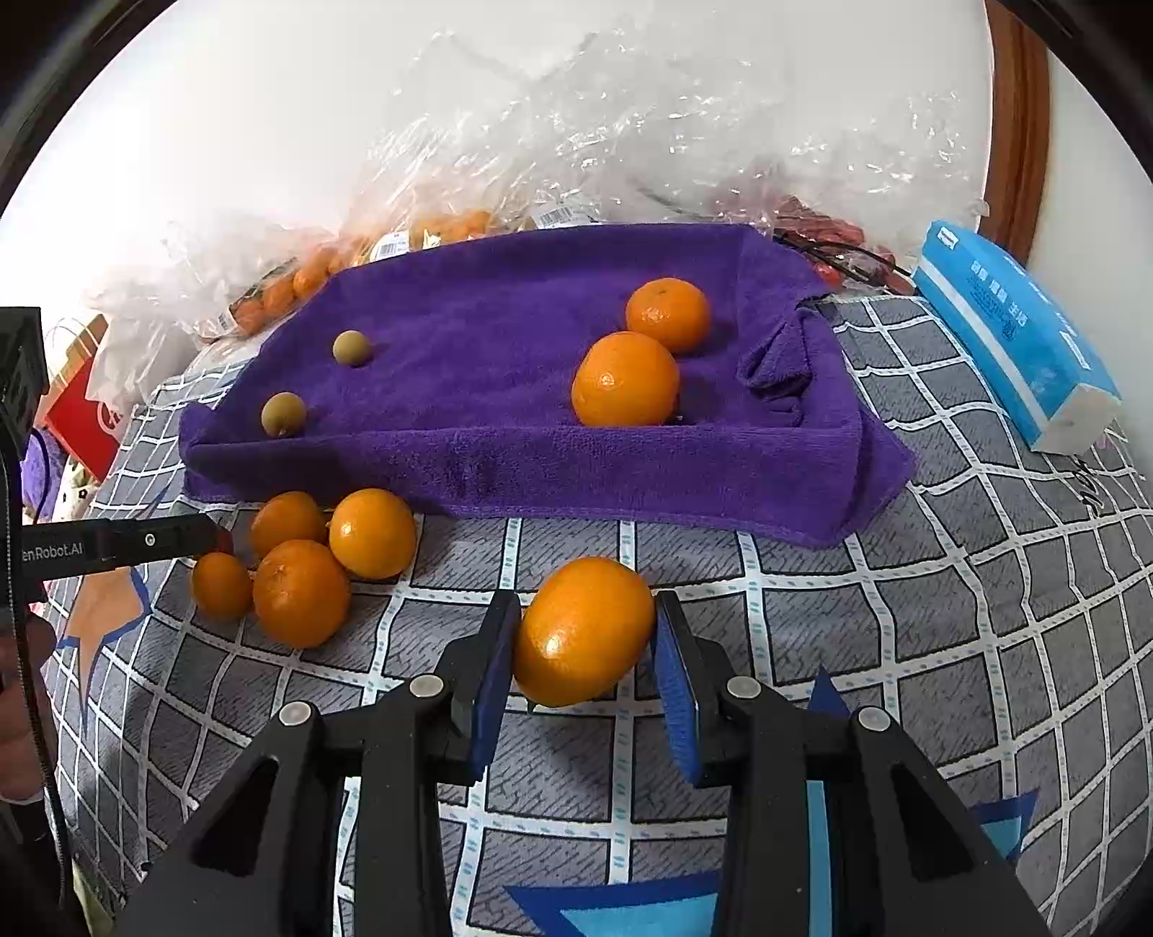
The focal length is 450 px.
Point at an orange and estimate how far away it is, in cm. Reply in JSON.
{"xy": [586, 625], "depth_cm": 10.1}
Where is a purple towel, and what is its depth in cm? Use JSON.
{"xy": [490, 450], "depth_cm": 14.8}
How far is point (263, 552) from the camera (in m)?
0.151
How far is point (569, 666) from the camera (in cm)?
9.8
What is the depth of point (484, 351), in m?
0.237
